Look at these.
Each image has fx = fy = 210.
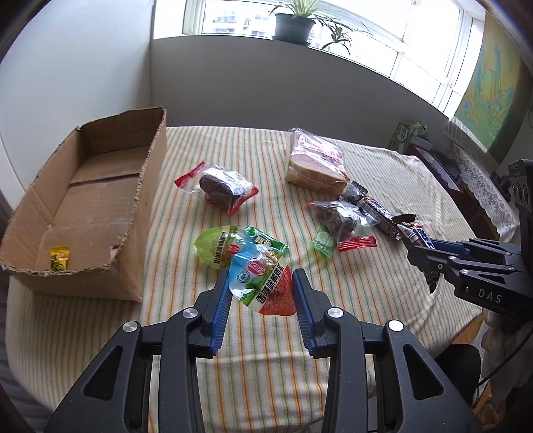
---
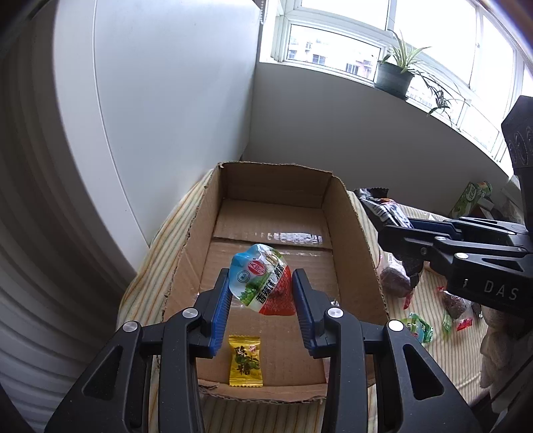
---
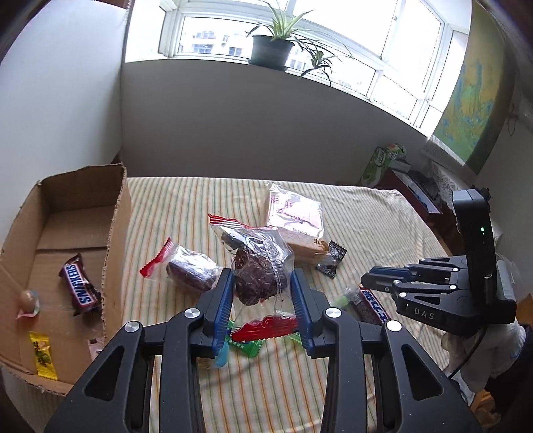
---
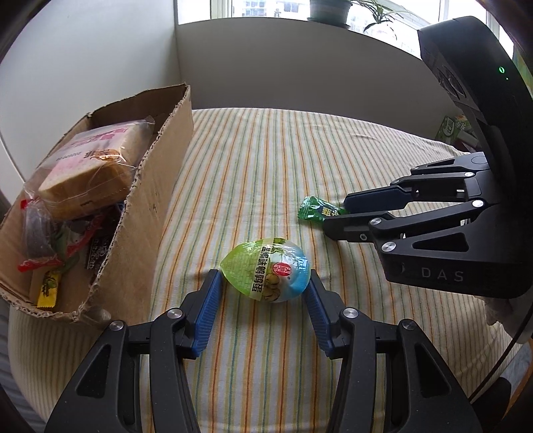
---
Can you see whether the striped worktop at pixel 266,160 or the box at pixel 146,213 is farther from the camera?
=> The striped worktop
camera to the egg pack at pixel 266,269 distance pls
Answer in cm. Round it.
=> 11 cm
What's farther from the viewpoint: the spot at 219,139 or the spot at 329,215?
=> The spot at 219,139
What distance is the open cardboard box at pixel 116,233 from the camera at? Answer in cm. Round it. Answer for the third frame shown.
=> 16 cm
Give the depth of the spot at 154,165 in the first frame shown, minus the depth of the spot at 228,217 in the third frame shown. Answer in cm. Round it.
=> -8 cm
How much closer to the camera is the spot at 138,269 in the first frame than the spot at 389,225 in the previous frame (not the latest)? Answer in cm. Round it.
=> 23 cm
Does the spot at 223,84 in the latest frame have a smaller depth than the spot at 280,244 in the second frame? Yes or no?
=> No
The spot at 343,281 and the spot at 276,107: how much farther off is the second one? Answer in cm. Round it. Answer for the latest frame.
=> 52 cm
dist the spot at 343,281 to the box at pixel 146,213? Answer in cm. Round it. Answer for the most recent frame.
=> 13 cm
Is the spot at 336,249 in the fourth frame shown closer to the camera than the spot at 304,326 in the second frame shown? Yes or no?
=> No
